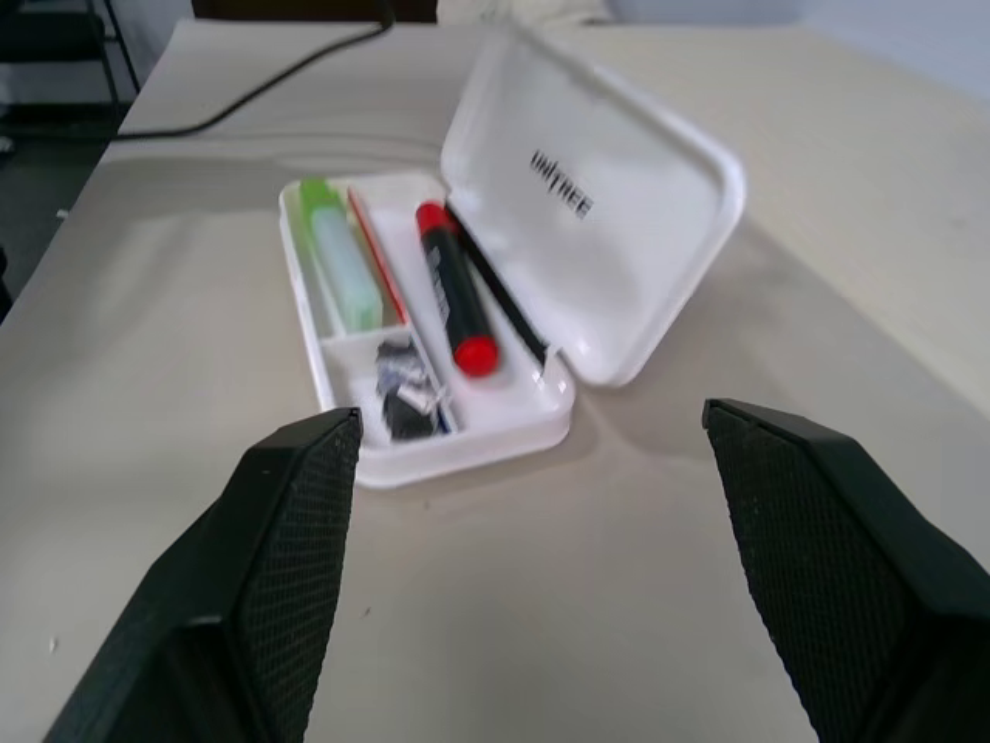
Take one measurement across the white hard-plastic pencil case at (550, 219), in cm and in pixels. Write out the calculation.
Physical size ≈ 15.1 cm
Endpoints: (317, 393), (684, 120)
Apparent size = √((684 − 317)² + (393 − 120)²) = 457 px
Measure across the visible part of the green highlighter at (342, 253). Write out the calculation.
Physical size ≈ 2.0 cm
Endpoints: (317, 263), (359, 247)
Apparent size = √((359 − 317)² + (263 − 247)²) = 45 px
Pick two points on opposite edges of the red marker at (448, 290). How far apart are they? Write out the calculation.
Physical size ≈ 1.6 cm
Endpoints: (434, 295), (472, 284)
Apparent size = √((472 − 434)² + (295 − 284)²) = 40 px
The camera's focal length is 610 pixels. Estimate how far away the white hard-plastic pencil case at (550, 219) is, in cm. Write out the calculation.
Distance from the camera = focal length × physical size ÷ apparent size = 610 × 15.1 ÷ 457 = 20.2 cm
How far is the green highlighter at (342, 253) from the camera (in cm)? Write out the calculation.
Distance from the camera = focal length × physical size ÷ apparent size = 610 × 2.0 ÷ 45 = 27.1 cm
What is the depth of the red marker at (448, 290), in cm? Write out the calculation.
Distance from the camera = focal length × physical size ÷ apparent size = 610 × 1.6 ÷ 40 = 24.4 cm
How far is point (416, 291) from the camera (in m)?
0.272
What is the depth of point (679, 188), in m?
0.191
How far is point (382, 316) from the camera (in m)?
0.250
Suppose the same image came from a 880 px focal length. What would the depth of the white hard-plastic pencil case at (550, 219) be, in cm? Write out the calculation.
Distance from the camera = focal length × physical size ÷ apparent size = 880 × 15.1 ÷ 457 = 29.1 cm
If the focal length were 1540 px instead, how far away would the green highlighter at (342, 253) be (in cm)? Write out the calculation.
Distance from the camera = focal length × physical size ÷ apparent size = 1540 × 2.0 ÷ 45 = 68.4 cm
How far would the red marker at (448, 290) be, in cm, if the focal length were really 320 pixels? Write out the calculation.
Distance from the camera = focal length × physical size ÷ apparent size = 320 × 1.6 ÷ 40 = 12.8 cm
